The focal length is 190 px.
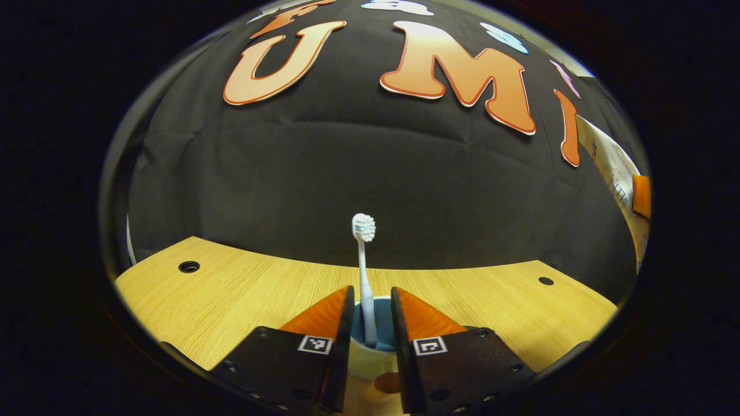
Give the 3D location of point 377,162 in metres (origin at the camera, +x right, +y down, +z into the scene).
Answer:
(0.014, -0.105, 0.328)

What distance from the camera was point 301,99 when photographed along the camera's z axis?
0.28 metres

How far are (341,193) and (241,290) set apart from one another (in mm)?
280

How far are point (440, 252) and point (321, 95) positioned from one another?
0.45 meters

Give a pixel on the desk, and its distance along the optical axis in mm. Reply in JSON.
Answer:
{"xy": [230, 294], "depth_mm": 214}

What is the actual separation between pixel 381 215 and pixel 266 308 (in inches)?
11.14

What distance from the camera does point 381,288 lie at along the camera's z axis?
12.58 inches

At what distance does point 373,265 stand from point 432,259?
13.6 cm

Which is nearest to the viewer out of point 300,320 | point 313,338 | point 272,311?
point 313,338

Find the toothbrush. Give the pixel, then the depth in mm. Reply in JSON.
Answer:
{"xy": [367, 304], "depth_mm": 138}

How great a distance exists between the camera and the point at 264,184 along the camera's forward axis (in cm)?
33.4

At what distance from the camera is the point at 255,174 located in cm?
32.7

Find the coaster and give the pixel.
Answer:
[386, 382]

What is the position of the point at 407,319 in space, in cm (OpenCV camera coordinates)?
(2.3, 7.4, 9.4)

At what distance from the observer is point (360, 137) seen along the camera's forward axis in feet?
1.02

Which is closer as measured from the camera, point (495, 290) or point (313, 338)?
point (313, 338)

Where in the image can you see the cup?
(370, 358)

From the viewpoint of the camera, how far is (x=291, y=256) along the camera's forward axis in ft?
1.27

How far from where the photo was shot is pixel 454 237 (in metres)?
0.38

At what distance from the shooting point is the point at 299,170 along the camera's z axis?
1.081 ft

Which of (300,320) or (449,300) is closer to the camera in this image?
(300,320)
